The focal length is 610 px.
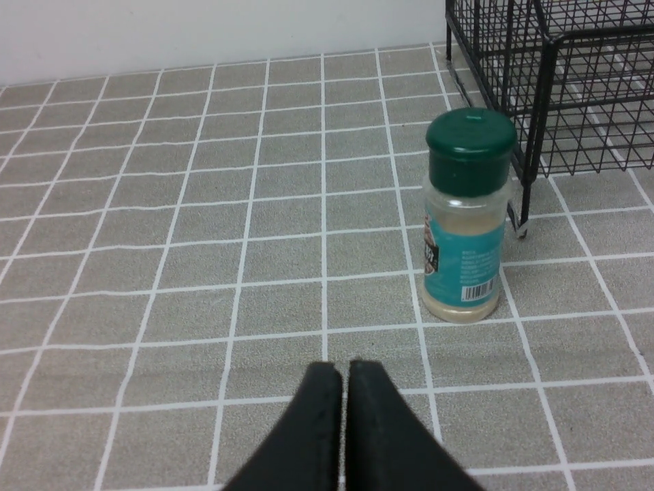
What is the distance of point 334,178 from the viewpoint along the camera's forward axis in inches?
16.39

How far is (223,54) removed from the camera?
567 mm

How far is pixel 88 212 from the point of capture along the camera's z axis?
408 millimetres

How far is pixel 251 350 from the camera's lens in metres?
0.306

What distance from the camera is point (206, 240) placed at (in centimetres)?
37.6

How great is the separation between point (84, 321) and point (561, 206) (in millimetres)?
283

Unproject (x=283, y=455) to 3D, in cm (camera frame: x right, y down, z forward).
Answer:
(-0.6, 2.8, 8.1)

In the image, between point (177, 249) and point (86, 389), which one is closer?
point (86, 389)

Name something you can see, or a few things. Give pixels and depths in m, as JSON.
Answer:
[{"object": "jar", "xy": [466, 218], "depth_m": 0.268}]

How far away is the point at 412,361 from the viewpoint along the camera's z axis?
294 millimetres

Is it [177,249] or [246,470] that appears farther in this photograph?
[177,249]

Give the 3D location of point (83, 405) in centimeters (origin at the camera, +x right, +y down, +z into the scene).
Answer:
(-11.4, 7.5, 28.9)

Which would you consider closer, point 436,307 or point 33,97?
point 436,307

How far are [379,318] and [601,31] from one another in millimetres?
166

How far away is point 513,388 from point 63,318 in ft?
0.771

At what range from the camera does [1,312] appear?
0.342m

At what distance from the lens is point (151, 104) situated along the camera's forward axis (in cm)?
51.7

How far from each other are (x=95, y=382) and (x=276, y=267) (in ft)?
0.369
